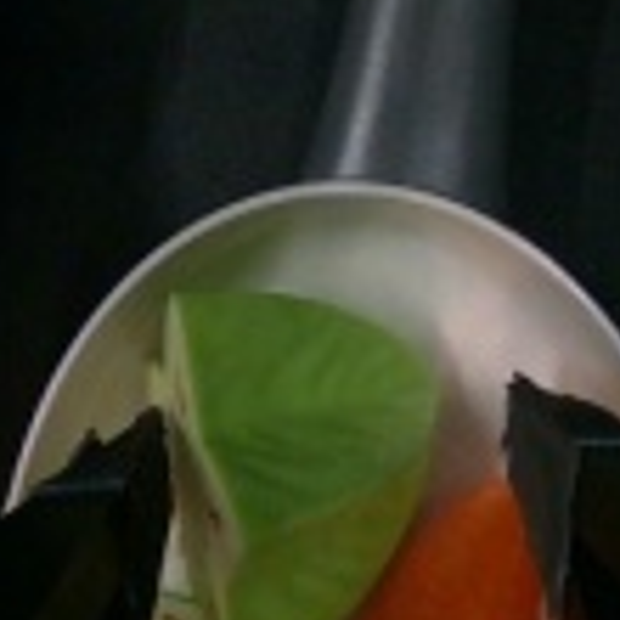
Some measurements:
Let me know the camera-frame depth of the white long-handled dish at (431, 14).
14.8 cm

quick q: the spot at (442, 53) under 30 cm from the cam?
yes

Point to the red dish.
not in this picture

